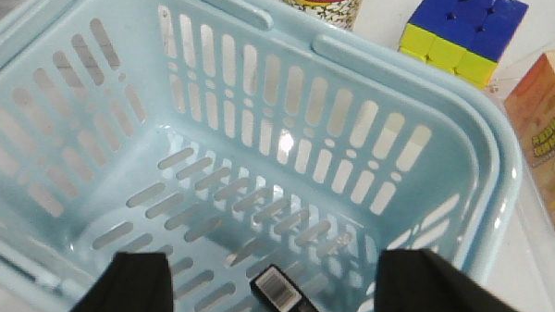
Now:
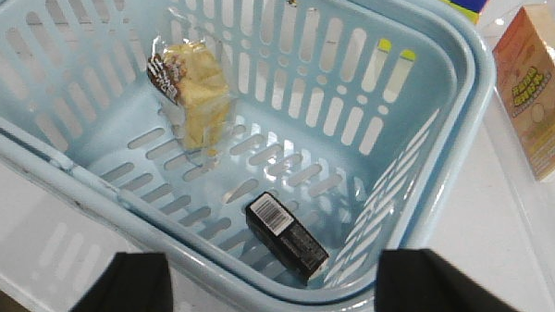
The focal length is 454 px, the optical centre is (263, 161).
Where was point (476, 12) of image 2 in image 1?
[495, 61]
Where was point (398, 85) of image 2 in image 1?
[412, 157]
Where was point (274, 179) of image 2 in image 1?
[280, 238]
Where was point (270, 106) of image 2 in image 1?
[275, 160]
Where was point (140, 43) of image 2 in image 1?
[137, 98]
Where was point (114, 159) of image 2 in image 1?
[112, 219]
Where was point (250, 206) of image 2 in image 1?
[255, 282]
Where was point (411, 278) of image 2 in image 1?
on the gripper
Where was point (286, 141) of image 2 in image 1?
[292, 195]
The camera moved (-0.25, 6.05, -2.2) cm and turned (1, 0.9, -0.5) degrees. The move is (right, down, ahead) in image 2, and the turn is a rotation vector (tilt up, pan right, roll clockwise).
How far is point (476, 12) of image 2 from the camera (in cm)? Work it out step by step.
Same point in image 1: (495, 61)
Lens distortion: small
With the camera's turn undone = (495, 61) rotated by (-1, -0.9, 0.5) degrees = (486, 72)
Disparity in y = 72 − 12 = 60 px
Pixels from centre = 72 − 161 = -89 px
Depth = (focal length × move down − pixels from centre × move ahead) / disparity = (454 × 6.05 − (-89) × (-2.2)) / 60 = (2746.7 − 195.8) / 60 = 2550.9 / 60 = 42.5 cm
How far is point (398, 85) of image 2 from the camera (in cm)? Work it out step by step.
Same point in image 1: (412, 157)
Lens distortion: small
With the camera's turn undone = (412, 157) rotated by (-1, -0.9, 0.5) degrees = (404, 166)
Disparity in y = 166 − 85 = 81 px
Pixels from centre = 166 − 161 = 5 px
Depth = (focal length × move down − pixels from centre × move ahead) / disparity = (454 × 6.05 − 5 × (-2.2)) / 81 = (2746.7 − (-11)) / 81 = 2757.7 / 81 = 34.0 cm
